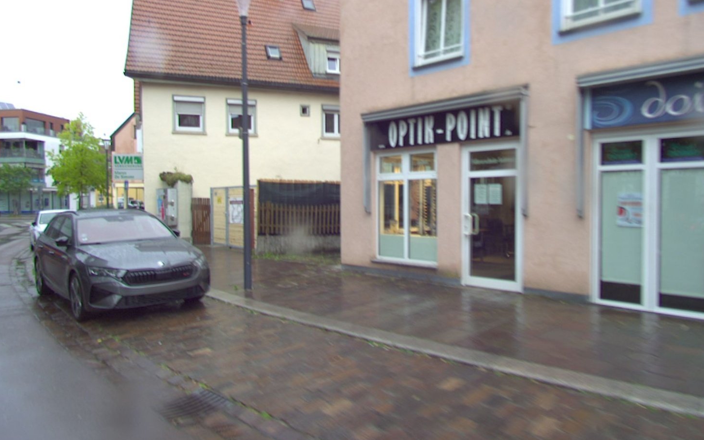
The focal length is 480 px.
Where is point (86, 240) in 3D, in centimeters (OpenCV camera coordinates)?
(-390, 29, 705)

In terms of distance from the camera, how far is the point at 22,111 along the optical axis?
59.8 meters

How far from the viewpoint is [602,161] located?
21.3ft

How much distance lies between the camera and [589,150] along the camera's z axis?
6.45 metres

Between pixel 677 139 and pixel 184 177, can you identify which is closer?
pixel 677 139

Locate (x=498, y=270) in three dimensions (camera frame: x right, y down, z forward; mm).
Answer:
(2360, 786, 7826)

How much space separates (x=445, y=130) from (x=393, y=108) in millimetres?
1056

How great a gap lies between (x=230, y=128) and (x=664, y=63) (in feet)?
47.9

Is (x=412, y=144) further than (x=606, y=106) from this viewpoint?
Yes

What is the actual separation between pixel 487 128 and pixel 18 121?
73870mm

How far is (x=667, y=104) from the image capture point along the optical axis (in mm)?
5785

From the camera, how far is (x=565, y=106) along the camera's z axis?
6.70 meters

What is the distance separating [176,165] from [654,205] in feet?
49.1

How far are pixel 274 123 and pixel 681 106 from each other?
47.2 ft

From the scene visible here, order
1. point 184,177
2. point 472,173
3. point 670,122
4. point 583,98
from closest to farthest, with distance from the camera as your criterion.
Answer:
point 670,122
point 583,98
point 472,173
point 184,177

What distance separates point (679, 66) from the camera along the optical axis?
5.69 meters

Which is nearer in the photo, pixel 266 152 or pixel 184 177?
pixel 184 177

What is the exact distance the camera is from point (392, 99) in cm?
880

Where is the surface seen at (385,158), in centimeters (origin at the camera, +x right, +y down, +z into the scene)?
(63, -114, 921)

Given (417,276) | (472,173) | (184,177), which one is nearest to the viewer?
(472,173)

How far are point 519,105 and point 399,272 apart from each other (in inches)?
137

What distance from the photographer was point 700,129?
230 inches

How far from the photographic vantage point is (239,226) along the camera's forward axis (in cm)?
1431
